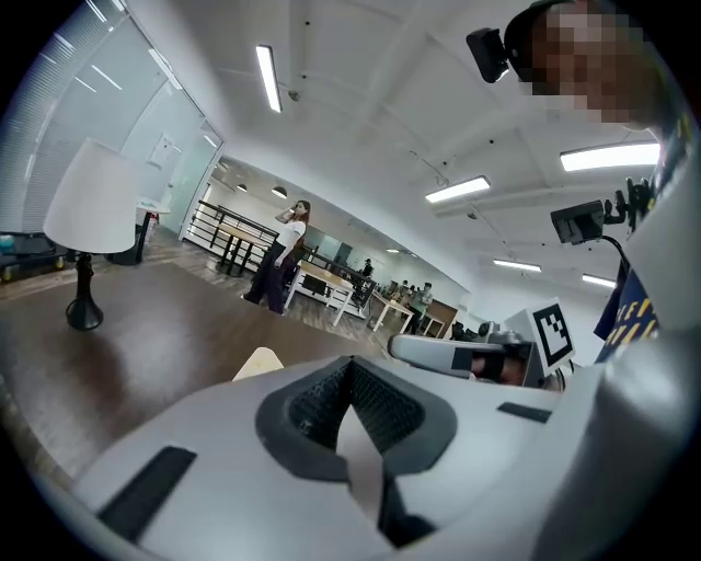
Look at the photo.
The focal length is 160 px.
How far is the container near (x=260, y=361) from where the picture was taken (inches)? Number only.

11.8

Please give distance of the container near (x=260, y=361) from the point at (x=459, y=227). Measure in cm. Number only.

522.5

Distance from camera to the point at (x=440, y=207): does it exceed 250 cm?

Yes.

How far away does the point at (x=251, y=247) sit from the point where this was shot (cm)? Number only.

274.7

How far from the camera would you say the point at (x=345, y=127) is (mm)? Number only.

2667

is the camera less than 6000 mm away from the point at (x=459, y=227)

Yes.

